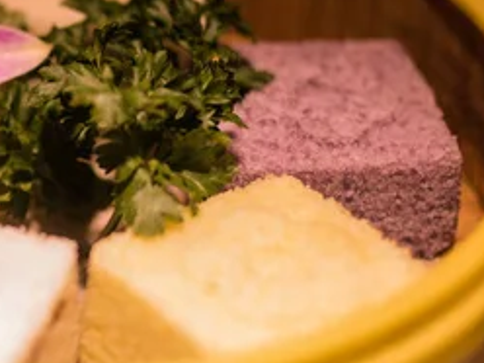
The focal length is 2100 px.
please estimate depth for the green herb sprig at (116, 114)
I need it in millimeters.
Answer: 390
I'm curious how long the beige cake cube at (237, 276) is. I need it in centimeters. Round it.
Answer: 6
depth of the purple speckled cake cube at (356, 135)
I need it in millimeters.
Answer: 412
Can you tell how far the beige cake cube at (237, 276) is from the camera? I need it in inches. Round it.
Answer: 14
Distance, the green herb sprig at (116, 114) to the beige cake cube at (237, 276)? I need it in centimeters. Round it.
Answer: 5
